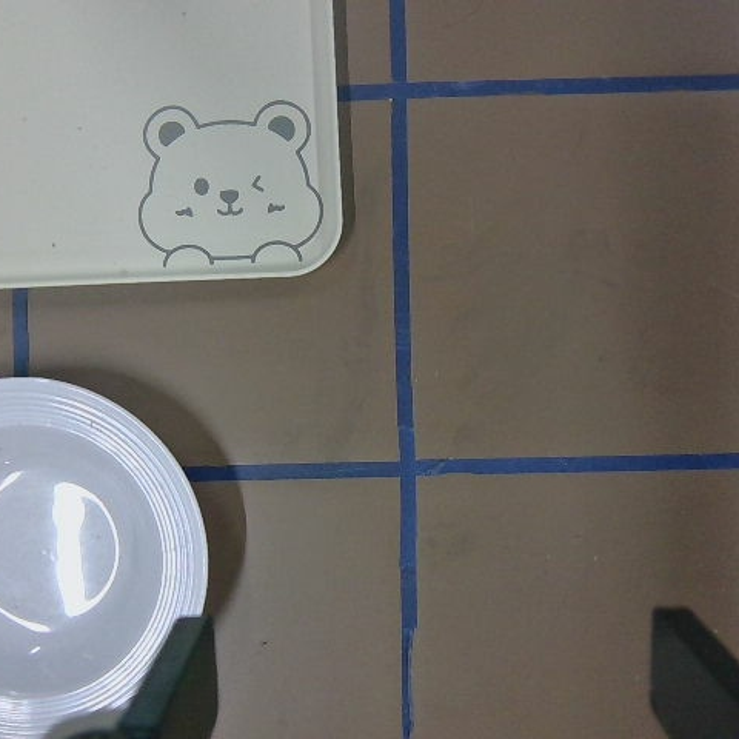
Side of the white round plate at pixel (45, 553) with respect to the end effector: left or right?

left

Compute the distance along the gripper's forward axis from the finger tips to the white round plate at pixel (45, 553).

28.3 cm

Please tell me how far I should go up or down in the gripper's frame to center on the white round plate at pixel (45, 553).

down 9.0 cm

